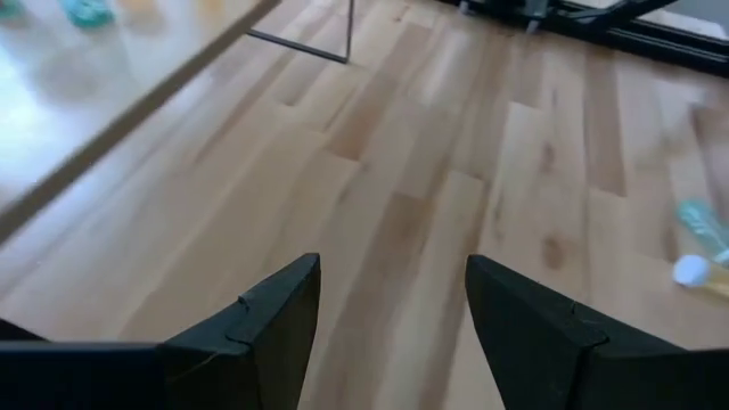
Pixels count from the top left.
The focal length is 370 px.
the white cap @ [691, 268] offset from fingertips along pointing direction: 17.6 centimeters.
left or right from the jaws to the white cap @ [691, 268]: Right.
